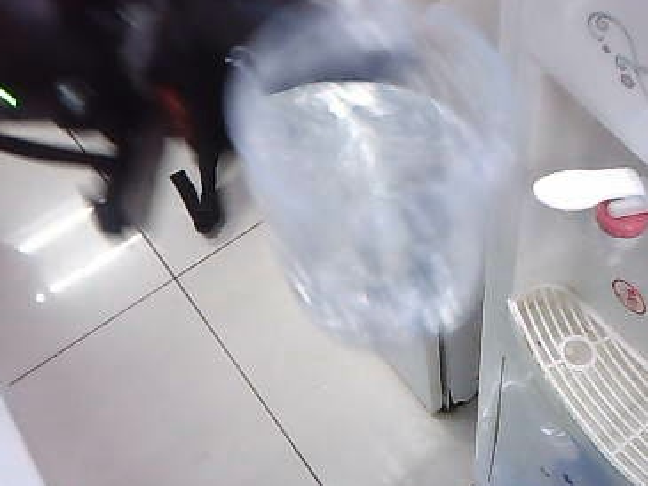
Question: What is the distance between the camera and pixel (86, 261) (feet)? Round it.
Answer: Approximately 5 feet.

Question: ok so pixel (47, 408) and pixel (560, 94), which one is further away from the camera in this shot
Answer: Pixel (47, 408).

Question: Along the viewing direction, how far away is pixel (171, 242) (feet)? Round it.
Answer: Approximately 5 feet.

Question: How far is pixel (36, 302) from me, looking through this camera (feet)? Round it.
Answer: Approximately 4 feet.

